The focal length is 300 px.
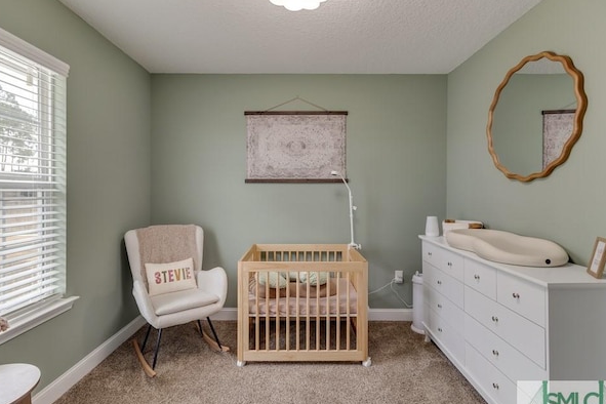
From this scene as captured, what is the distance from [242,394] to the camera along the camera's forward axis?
1.85m

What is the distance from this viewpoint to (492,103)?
2257 millimetres

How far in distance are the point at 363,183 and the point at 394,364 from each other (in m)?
1.59

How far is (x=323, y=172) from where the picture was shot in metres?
2.94

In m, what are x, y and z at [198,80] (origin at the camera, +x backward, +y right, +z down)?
(-2.95, -1.03, -1.19)

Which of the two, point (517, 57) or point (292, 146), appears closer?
point (517, 57)

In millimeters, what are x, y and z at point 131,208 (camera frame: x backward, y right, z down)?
(-2613, -1511, 61)

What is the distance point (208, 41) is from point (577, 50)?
2.35 meters

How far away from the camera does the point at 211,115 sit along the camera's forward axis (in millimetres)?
2952

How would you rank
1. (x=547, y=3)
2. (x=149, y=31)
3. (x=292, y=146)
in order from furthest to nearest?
(x=292, y=146), (x=149, y=31), (x=547, y=3)

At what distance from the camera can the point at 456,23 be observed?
209 centimetres

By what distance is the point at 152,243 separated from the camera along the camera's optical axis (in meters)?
2.55

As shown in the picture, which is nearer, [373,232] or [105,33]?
[105,33]

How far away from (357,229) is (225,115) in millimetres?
1729

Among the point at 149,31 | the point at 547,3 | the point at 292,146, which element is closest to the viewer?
the point at 547,3

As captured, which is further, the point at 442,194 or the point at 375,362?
the point at 442,194

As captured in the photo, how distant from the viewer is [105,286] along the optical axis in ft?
7.42

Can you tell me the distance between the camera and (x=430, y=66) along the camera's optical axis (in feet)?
9.12

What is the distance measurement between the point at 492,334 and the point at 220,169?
2.51 m

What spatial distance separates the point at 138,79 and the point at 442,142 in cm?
294

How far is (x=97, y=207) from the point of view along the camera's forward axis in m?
2.17

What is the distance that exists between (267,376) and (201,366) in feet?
1.65

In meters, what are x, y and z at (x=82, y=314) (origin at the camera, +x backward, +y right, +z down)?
(-2.02, -1.52, 0.78)
